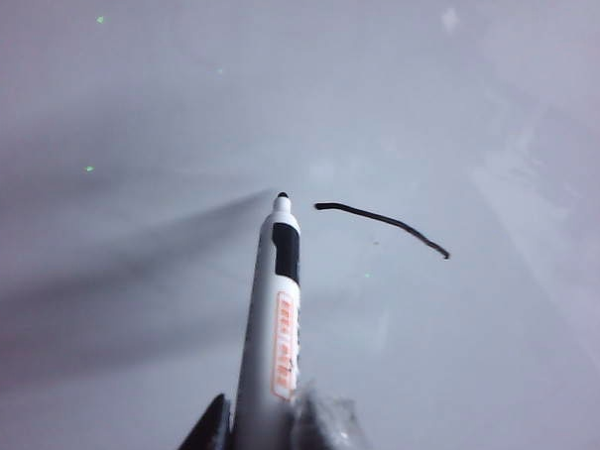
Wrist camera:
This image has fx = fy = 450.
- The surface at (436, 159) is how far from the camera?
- 18.3 centimeters
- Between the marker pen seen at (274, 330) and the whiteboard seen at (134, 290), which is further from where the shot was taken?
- the whiteboard
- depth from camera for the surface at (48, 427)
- 30.3 centimeters
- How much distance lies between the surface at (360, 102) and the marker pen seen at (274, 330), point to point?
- 11.2 centimeters
